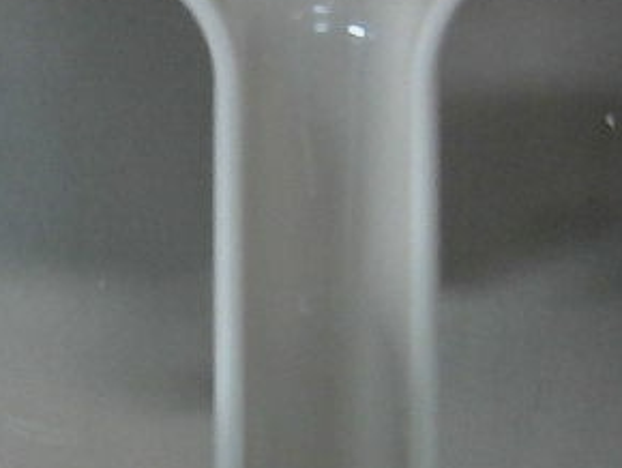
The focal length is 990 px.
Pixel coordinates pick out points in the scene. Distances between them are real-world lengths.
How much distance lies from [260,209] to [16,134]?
0.09m

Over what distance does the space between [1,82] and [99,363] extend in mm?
69

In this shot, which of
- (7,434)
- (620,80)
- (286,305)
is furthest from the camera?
(7,434)

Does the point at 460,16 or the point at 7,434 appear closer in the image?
the point at 460,16

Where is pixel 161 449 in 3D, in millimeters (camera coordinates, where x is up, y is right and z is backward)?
(-53, -37, -239)

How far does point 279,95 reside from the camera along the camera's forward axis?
171 millimetres

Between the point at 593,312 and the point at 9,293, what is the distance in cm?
13.6

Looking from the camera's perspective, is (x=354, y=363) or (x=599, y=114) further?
(x=599, y=114)

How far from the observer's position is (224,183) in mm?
170

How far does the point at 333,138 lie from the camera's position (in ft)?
0.56

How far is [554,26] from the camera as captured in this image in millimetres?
216

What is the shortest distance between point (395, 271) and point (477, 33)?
0.228 feet

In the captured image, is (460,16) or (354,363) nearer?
(354,363)

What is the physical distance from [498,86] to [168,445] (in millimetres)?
113

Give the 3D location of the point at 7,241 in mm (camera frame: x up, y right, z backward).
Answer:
(-2, -72, -233)

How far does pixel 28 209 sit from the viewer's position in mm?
232

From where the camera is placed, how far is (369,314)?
172 mm

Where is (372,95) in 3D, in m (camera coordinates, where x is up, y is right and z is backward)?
(0.023, 0.010, -0.172)

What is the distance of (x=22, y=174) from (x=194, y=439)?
7.5 cm

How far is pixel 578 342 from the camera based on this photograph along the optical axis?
226mm

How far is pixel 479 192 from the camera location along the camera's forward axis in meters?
0.22

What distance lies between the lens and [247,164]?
6.68 inches

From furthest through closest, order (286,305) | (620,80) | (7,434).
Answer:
(7,434) → (620,80) → (286,305)
